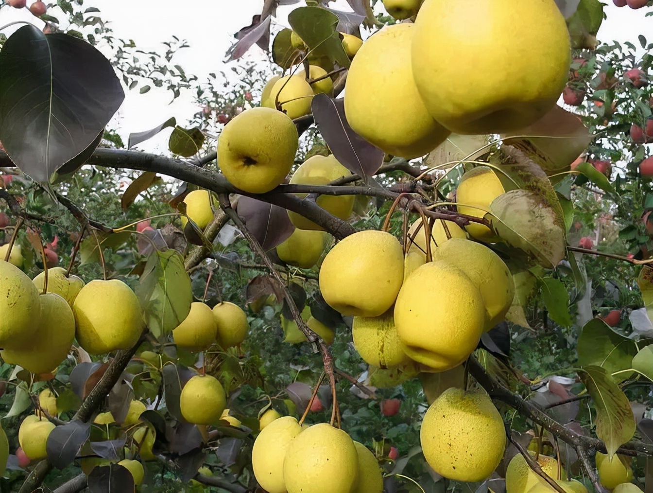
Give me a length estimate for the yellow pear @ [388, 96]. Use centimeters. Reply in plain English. Around 8.0 cm long.
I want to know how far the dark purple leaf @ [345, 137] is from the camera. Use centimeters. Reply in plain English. I'd estimate 70.4 cm.
